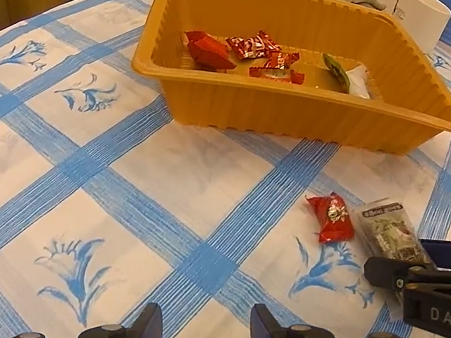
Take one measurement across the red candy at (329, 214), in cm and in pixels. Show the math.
True size ≈ 3.1 cm
Endpoints: (325, 196), (337, 240)
Size in pixels = √((337 − 325)² + (240 − 196)²) = 46 px
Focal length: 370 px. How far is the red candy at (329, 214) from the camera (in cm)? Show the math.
Distance = focal length × true size ÷ size in pixels = 370 × 3.1 ÷ 46 = 24.9 cm
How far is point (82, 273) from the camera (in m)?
0.21
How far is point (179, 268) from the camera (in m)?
0.23
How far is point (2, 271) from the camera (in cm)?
20.7
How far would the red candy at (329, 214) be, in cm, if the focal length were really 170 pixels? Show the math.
Distance = focal length × true size ÷ size in pixels = 170 × 3.1 ÷ 46 = 11.5 cm
